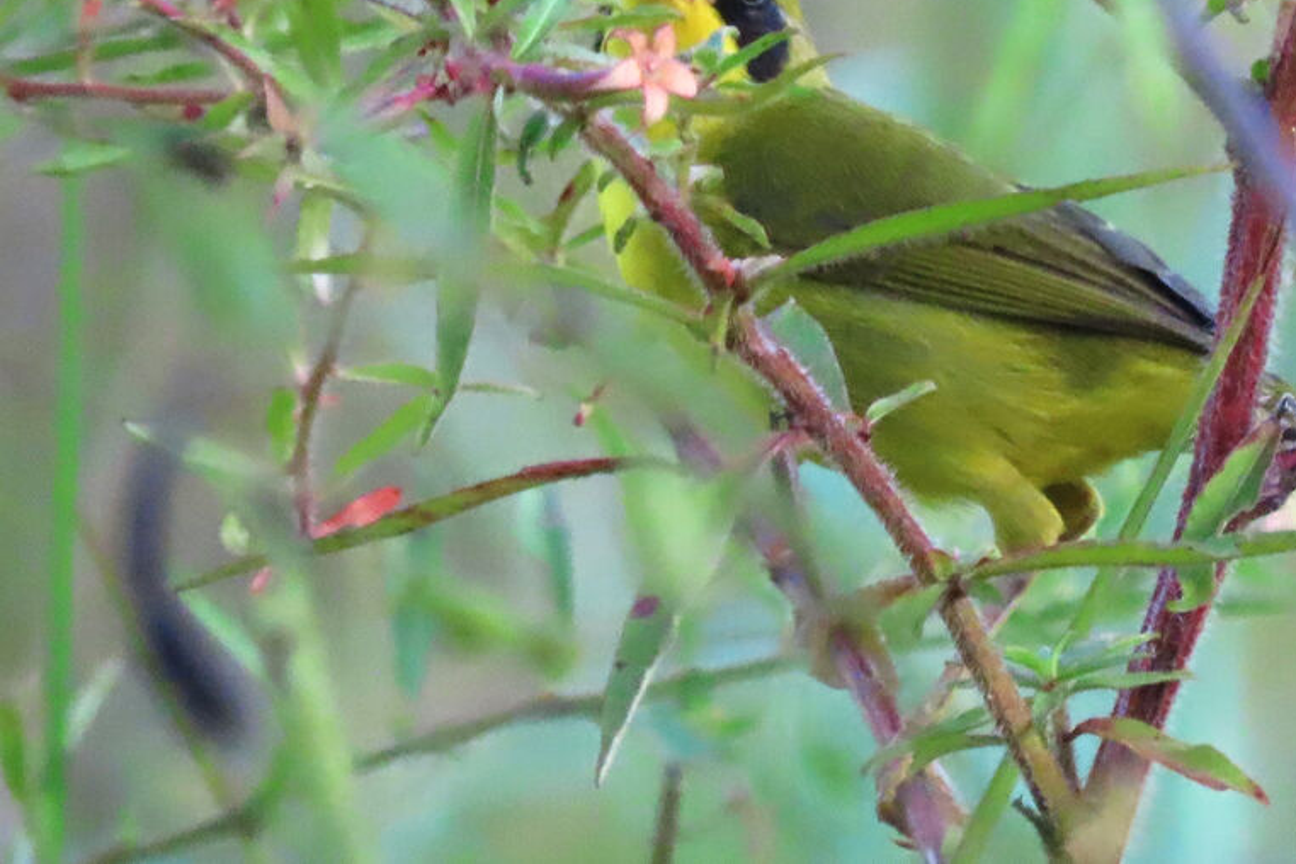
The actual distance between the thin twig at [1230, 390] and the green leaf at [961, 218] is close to 61 millimeters.
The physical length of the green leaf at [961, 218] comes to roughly 53 millimeters.
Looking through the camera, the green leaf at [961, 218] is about 359 millimeters away.
